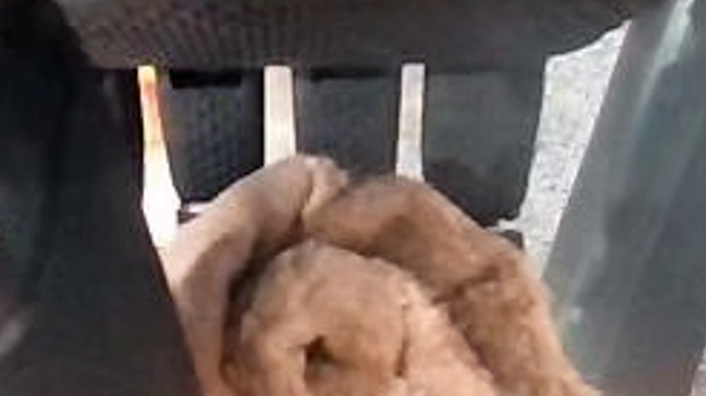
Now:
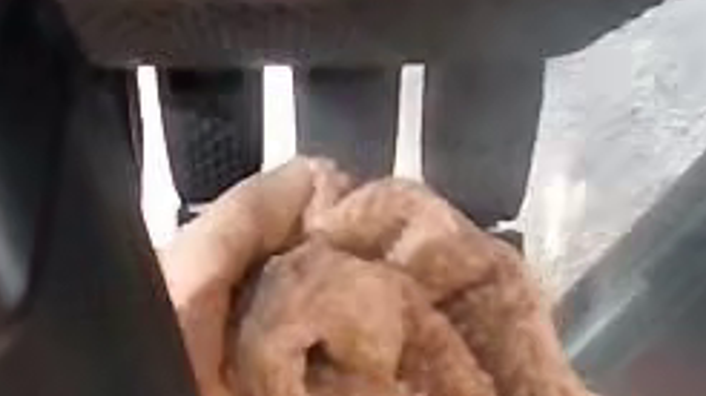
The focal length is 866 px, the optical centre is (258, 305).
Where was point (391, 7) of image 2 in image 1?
on the gripper
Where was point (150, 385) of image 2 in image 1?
on the gripper
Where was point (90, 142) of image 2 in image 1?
on the gripper
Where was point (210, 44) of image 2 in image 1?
on the gripper
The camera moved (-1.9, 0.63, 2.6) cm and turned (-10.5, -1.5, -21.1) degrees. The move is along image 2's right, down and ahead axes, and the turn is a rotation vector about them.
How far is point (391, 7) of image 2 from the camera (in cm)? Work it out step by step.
Same point in image 1: it moves with the camera, so can't triangulate
Depth ≈ 7.0 cm
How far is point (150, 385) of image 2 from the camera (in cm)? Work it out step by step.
Same point in image 1: it moves with the camera, so can't triangulate
Depth ≈ 7.2 cm
